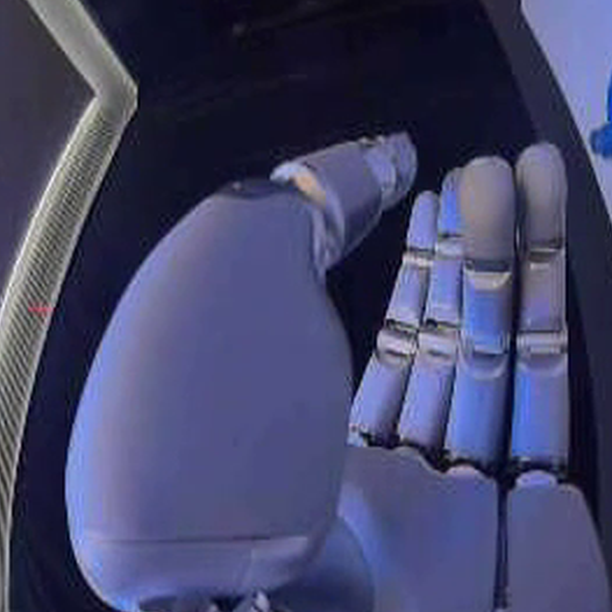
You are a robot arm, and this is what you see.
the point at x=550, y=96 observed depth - 233 mm
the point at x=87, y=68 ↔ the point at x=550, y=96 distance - 1761 mm
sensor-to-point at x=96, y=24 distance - 1165 mm
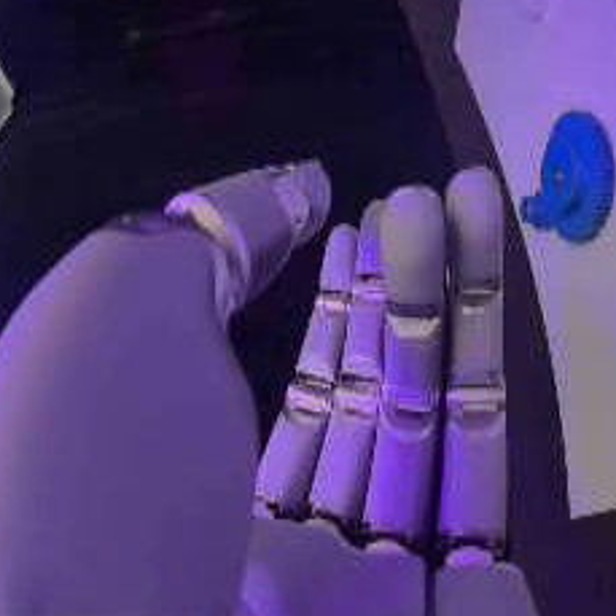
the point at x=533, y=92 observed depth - 209 mm
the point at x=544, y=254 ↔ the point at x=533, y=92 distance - 85 mm
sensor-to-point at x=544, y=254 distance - 221 mm
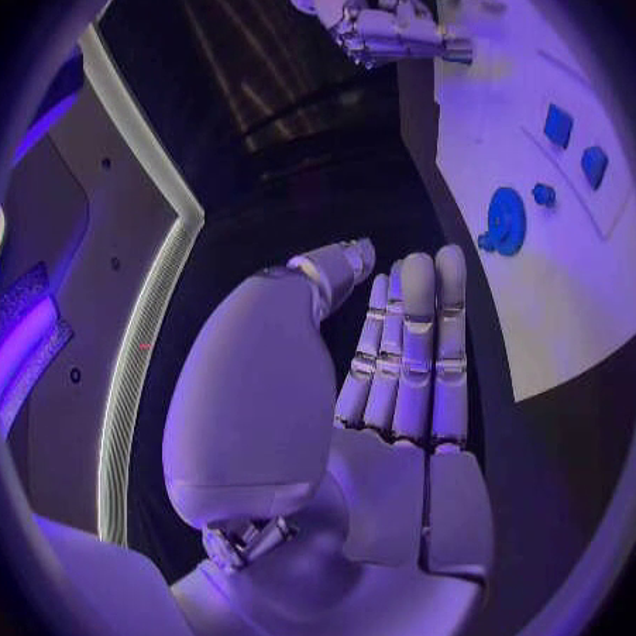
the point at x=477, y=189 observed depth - 171 mm
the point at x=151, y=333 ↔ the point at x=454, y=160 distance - 1545 mm
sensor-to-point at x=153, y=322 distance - 1001 mm
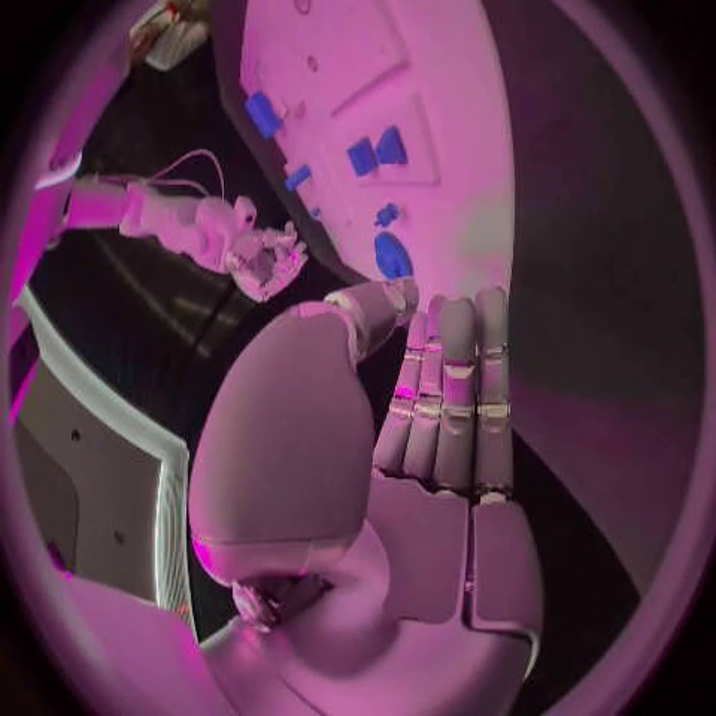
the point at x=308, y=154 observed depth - 211 mm
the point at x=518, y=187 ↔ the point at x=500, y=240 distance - 34 mm
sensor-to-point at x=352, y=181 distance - 186 mm
